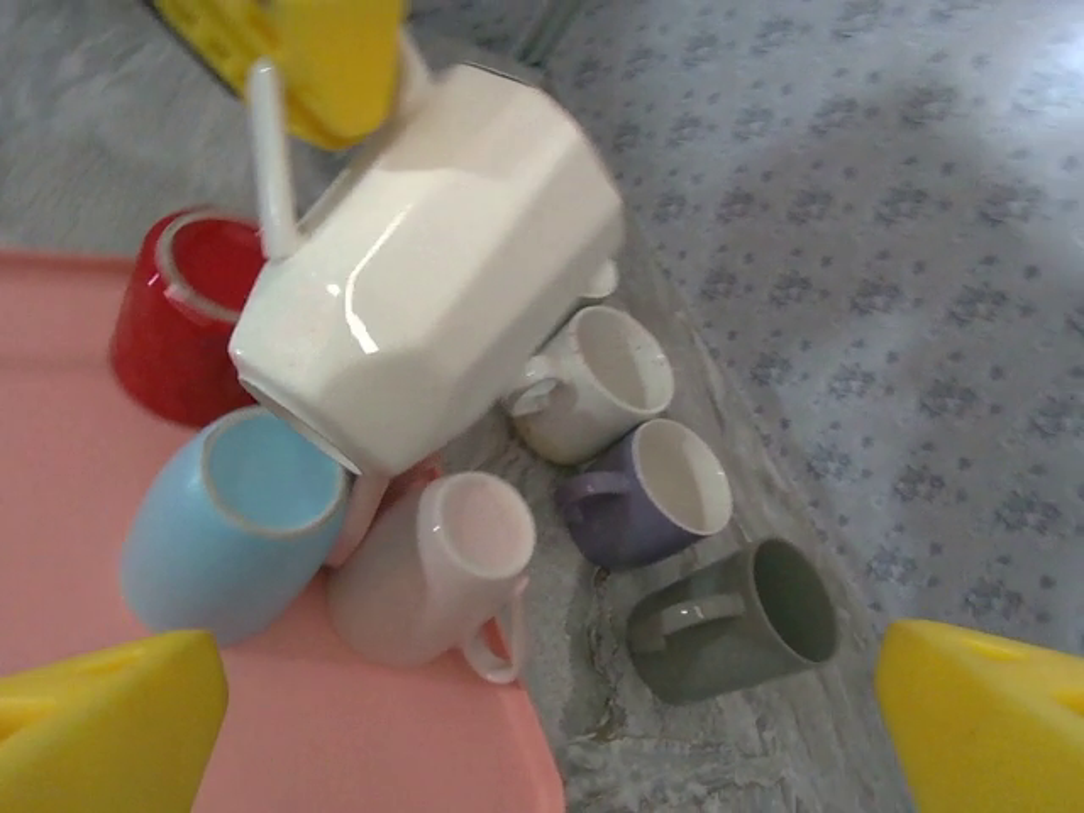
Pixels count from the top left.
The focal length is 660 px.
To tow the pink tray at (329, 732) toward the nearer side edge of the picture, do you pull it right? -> No.
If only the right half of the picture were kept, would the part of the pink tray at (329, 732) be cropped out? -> Yes.
